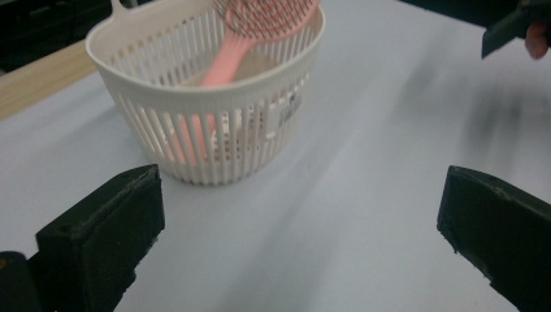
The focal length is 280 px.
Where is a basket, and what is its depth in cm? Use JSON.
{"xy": [153, 44], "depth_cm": 21.9}
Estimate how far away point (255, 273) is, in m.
0.192
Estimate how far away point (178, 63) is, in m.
0.244
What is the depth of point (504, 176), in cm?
26.0
